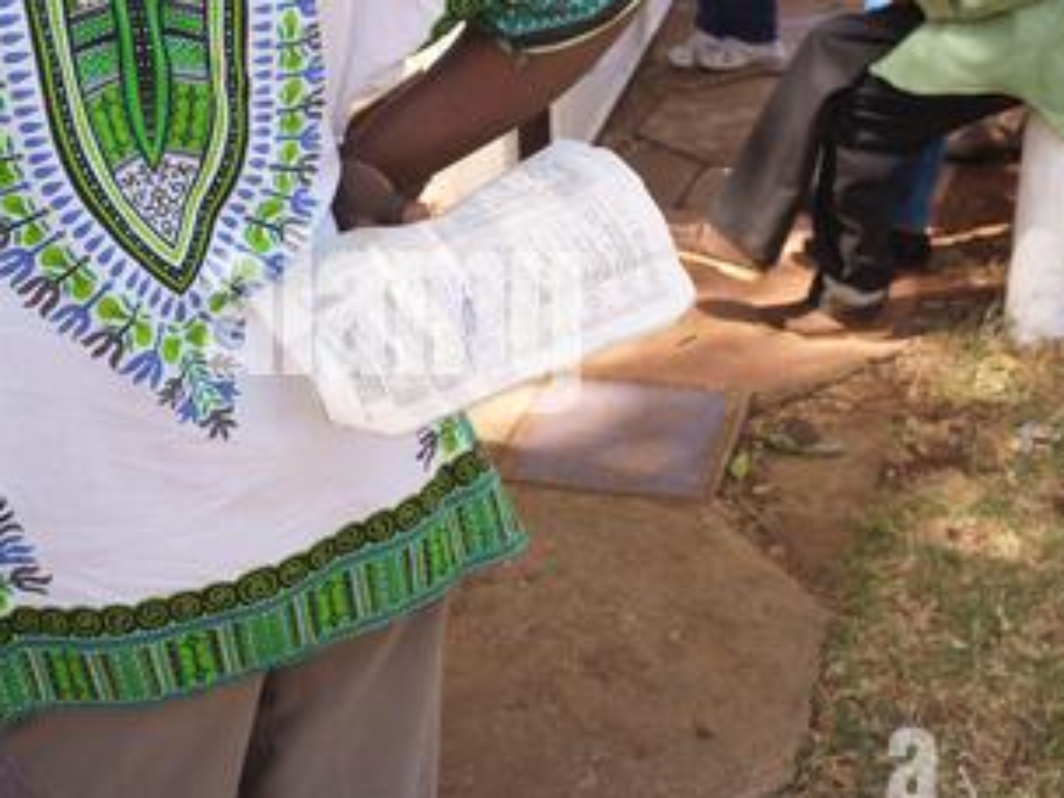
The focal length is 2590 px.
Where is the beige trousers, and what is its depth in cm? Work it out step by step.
Pixel: (253, 757)
Opposite edges: (29, 796), (439, 722)
Span in pixels = √((439 - 29)² + (796 - 722)²) = 417 px
True span ≈ 38.4 cm
Depth = focal length × true span / span in pixels = 2590 × 38.4 / 417 = 238.5 cm
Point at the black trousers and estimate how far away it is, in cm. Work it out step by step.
Pixel: (838, 148)
Opposite edges: (768, 264), (918, 12)
Span in pixels = √((918 - 768)² + (264 - 12)²) = 293 px
True span ≈ 47.9 cm
Depth = focal length × true span / span in pixels = 2590 × 47.9 / 293 = 423.4 cm
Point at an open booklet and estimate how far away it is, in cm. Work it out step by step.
Pixel: (477, 292)
Opposite edges: (278, 362), (666, 229)
Span in pixels = √((666 - 278)² + (362 - 229)²) = 410 px
True span ≈ 34.3 cm
Depth = focal length × true span / span in pixels = 2590 × 34.3 / 410 = 216.7 cm
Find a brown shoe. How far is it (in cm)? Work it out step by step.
Pixel: (715, 253)
Opposite edges: (673, 229), (761, 274)
Span in pixels = √((761 - 673)² + (274 - 229)²) = 99 px
True span ≈ 17.2 cm
Depth = focal length × true span / span in pixels = 2590 × 17.2 / 99 = 450.0 cm
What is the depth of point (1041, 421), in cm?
397.5
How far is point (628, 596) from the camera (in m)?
3.56
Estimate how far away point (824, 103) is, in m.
4.19
